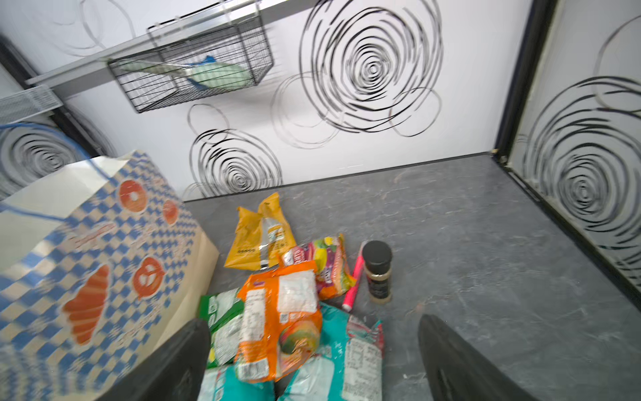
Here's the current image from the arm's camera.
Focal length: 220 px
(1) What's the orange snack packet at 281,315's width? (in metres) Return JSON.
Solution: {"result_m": 0.107}
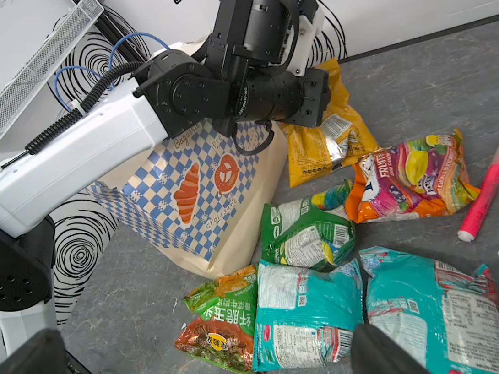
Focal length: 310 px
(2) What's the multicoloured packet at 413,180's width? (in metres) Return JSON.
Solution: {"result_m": 0.096}
